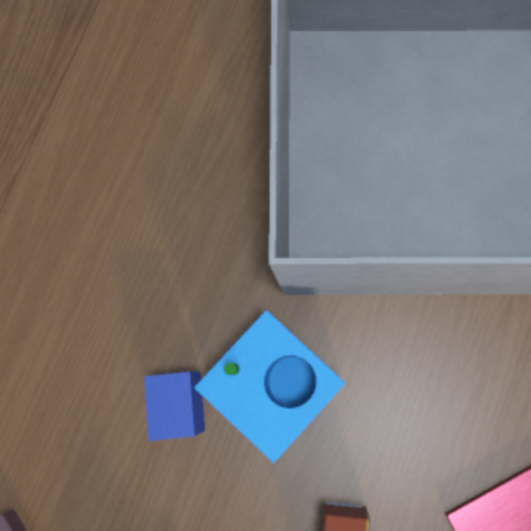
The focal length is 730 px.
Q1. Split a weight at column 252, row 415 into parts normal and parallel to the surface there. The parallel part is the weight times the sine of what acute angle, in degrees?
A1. 0

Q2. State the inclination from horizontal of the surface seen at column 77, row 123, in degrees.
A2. 0

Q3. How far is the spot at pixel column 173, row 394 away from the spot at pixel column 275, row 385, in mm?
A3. 64

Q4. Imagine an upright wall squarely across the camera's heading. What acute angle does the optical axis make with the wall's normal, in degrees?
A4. 80

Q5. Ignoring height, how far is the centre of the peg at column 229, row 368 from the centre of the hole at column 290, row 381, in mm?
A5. 34

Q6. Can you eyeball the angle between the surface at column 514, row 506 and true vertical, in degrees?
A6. 90

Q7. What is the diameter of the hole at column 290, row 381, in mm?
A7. 31

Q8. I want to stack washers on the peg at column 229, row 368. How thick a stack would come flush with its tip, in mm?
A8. 19

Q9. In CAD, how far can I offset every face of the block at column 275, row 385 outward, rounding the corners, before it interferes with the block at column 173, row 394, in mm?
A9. 7

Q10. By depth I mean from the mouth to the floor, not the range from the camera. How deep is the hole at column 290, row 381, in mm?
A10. 41

